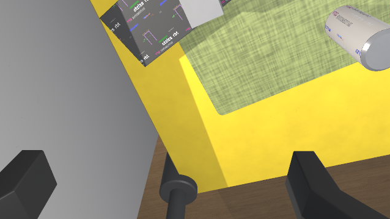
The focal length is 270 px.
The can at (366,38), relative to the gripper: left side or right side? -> right
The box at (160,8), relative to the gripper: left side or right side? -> left
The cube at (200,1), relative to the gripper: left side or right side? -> right
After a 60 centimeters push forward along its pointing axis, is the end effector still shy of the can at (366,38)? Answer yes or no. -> No
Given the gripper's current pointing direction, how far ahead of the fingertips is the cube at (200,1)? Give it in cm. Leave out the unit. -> 28.1
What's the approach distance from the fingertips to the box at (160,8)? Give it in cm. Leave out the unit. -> 32.6
